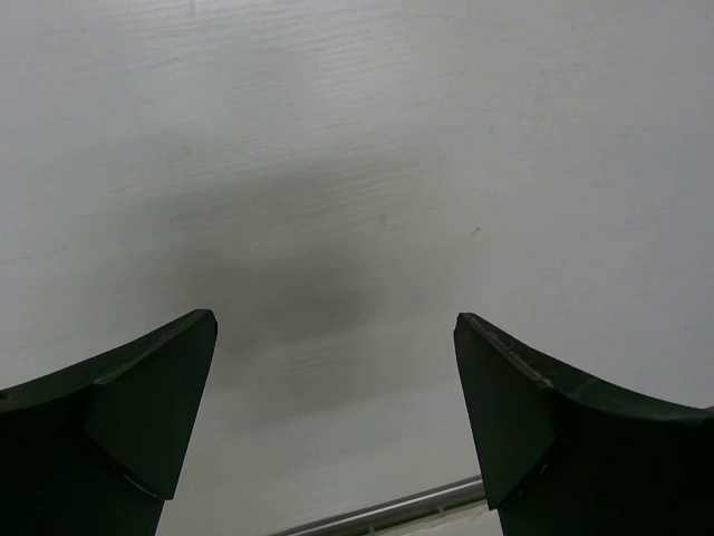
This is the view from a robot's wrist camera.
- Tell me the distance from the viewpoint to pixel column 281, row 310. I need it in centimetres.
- 22.9cm
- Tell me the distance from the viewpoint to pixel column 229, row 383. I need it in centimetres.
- 24.0cm
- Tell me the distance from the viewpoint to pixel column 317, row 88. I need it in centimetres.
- 19.0cm
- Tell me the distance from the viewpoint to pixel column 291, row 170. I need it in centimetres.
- 20.1cm
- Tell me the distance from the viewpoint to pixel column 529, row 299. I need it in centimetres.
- 25.7cm
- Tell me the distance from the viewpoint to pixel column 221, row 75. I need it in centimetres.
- 18.1cm
